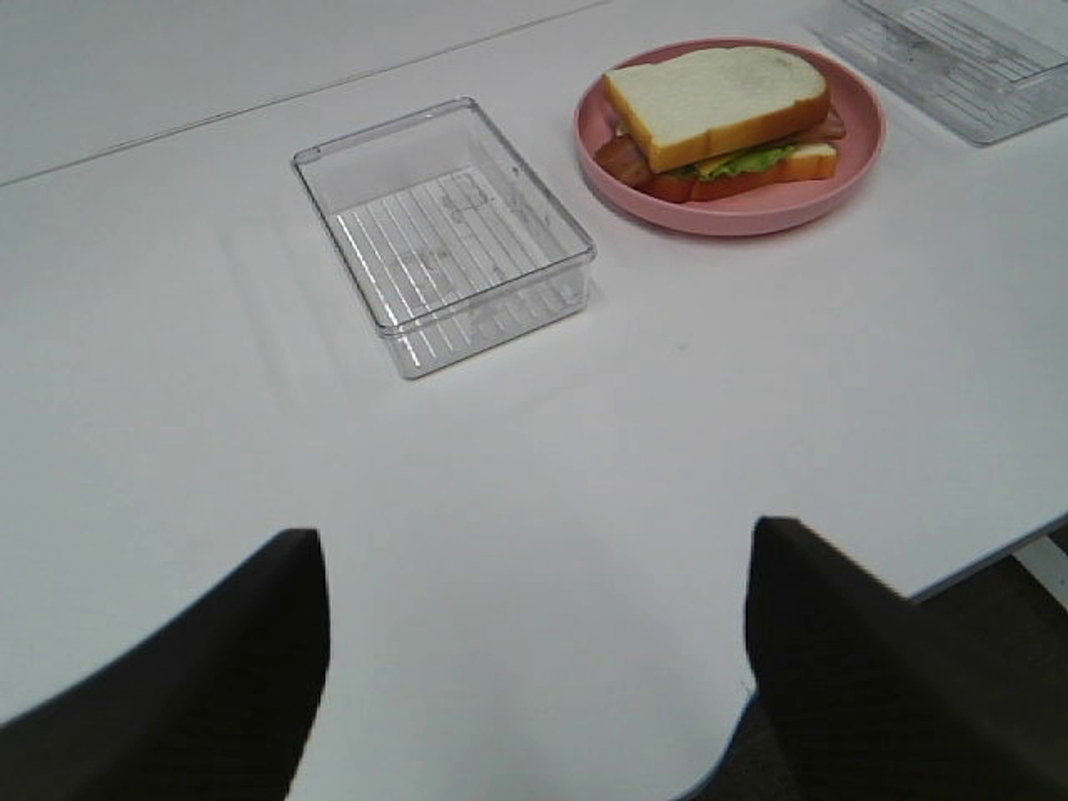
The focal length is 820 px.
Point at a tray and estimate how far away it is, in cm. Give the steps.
Pixel: (464, 257)
Endpoints: (352, 275), (539, 181)
Apparent size = √((539 − 352)² + (275 − 181)²) = 209 px
Real size ≈ 13.7 cm
Distance = focal length × real size / apparent size = 820 × 13.7 / 209 = 53.8 cm
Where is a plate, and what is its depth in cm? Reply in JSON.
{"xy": [780, 207], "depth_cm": 54.3}
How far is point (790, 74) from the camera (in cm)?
54.9
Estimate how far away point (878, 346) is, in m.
0.467
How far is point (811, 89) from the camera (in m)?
0.535
